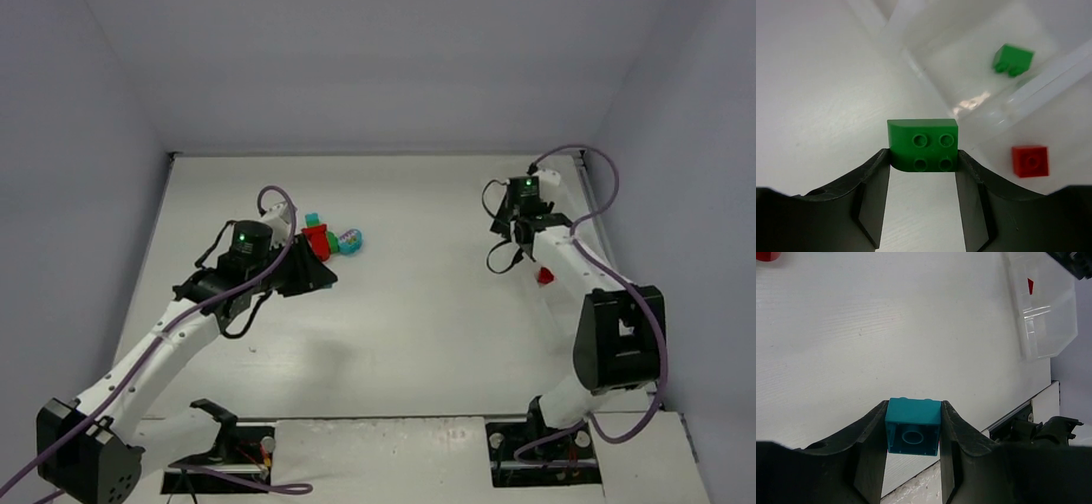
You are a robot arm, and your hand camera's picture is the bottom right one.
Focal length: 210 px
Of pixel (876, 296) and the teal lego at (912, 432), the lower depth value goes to the teal lego at (912, 432).
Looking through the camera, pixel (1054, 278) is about 0.555 m away.
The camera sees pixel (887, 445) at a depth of 0.132 m.
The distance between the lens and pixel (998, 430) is 0.521 m.
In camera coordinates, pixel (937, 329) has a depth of 0.384 m.
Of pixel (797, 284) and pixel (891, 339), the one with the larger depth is pixel (891, 339).
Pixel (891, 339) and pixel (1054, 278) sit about 0.489 m from each other.
